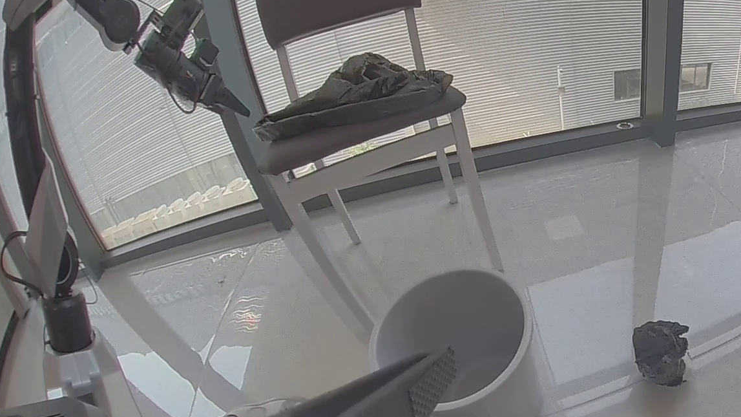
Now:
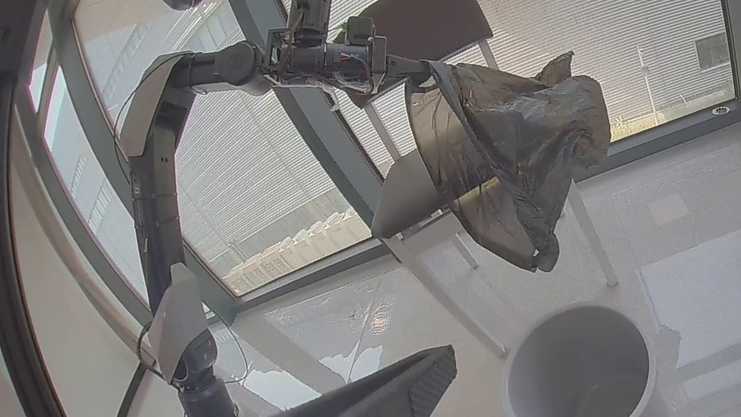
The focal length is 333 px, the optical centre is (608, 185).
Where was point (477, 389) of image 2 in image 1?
[344, 366]
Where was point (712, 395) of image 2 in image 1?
[590, 382]
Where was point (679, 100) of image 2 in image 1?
[588, 112]
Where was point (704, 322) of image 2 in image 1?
[586, 313]
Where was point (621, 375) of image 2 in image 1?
[498, 357]
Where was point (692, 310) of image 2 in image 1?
[575, 301]
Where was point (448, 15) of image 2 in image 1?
out of view
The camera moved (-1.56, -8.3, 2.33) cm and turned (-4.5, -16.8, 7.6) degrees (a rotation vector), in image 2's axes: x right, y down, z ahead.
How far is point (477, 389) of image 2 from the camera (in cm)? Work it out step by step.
Match in image 1: (344, 366)
Lens distortion: too large to triangulate
Depth by eye ≈ 67.3 cm
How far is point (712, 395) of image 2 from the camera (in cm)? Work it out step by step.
Match in image 1: (590, 382)
Lens distortion: too large to triangulate
Depth by eye ≈ 54.3 cm
